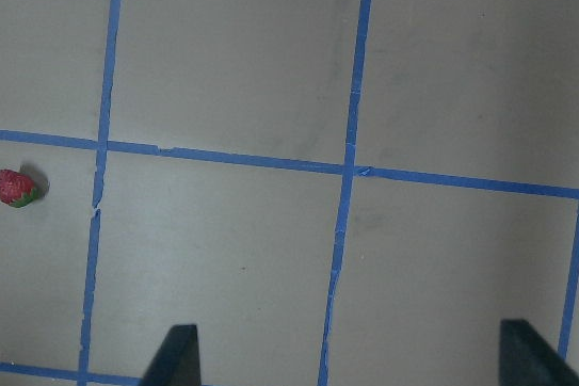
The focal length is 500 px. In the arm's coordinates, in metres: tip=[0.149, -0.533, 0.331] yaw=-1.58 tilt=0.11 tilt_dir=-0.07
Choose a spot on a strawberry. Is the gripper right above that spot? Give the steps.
Strawberry: at (16, 191)
Where the gripper would land: (323, 217)
Gap right in the picture ~ -0.285 m
Gap up in the picture ~ 0.032 m
Picture right, in the arm's axes = (cos(yaw), sin(yaw)) = (cos(-1.58), sin(-1.58)) = (-0.009, -1.000)
Picture up, in the arm's axes = (-sin(yaw), cos(yaw)) = (1.000, -0.009)
Move = gap right * picture right + gap up * picture up = -0.285 * (-0.009, -1.000) + 0.032 * (1.000, -0.009) = (0.035, 0.285) m
New position = tip + move = (0.149, -0.533) + (0.035, 0.285) = (0.184, -0.248) m
Length of the move = sqrt(0.035**2 + 0.285**2) = 0.287 m
Lined up (within 0.02 m)? 0.287 >= 0.02, so no
